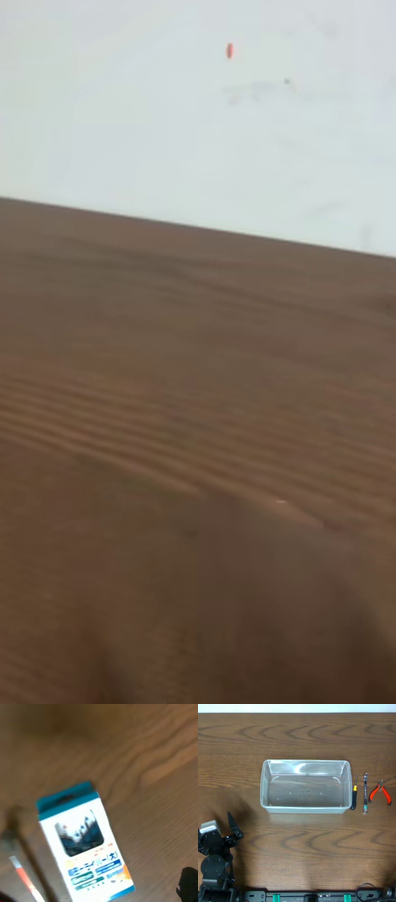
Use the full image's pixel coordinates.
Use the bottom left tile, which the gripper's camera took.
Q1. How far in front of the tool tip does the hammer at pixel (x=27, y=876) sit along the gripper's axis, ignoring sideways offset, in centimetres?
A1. Around 12.3 cm forward.

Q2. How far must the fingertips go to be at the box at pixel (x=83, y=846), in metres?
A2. The box at pixel (x=83, y=846) is 0.140 m away.

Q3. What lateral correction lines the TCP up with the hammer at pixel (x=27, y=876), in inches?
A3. Just about 2.8 in left.

